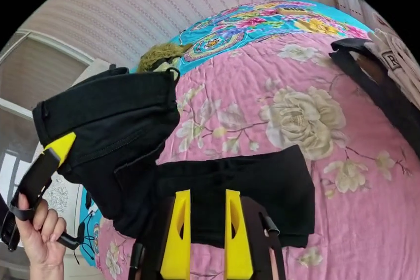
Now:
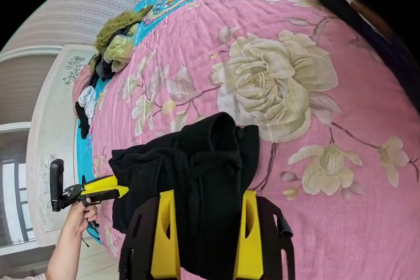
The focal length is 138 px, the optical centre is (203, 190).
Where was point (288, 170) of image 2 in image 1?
[324, 177]
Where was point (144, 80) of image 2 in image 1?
[192, 107]
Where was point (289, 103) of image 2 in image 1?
[319, 135]
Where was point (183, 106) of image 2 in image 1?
[235, 133]
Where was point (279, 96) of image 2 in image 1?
[312, 131]
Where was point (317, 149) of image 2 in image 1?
[340, 163]
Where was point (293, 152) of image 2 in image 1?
[325, 166]
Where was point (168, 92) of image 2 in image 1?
[219, 120]
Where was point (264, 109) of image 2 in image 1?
[302, 139]
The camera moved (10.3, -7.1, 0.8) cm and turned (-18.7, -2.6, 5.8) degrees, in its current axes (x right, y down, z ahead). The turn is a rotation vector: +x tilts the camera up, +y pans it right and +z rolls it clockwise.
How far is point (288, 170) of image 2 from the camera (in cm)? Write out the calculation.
Match in image 1: (324, 177)
Lens distortion: too large to triangulate
Depth ≈ 13.9 cm
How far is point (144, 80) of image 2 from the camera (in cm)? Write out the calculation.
Match in image 1: (192, 107)
Lens distortion: too large to triangulate
Depth ≈ 27.2 cm
